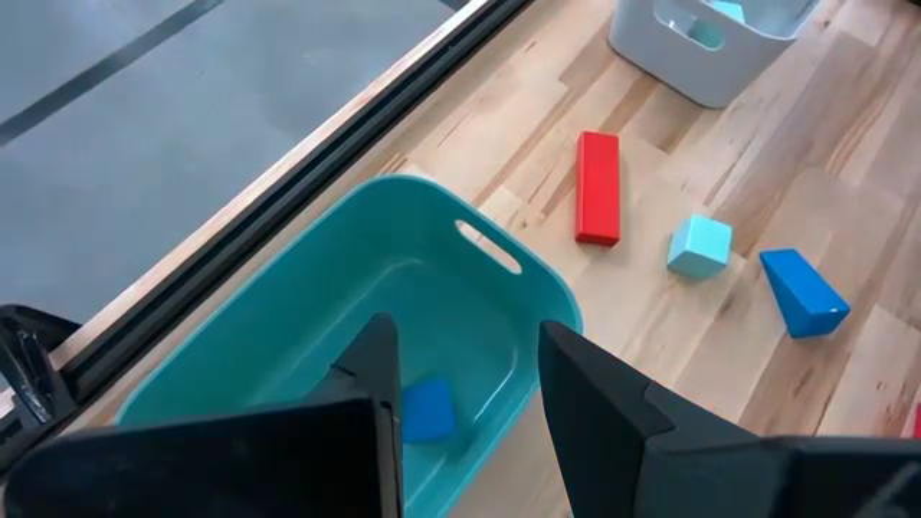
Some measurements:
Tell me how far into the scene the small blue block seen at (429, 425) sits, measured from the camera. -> 26.7 centimeters.
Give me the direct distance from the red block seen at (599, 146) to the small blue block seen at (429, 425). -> 24.0 centimeters.
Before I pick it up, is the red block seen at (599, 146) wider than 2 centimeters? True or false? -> True.
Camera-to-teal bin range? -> 31.4 centimeters.
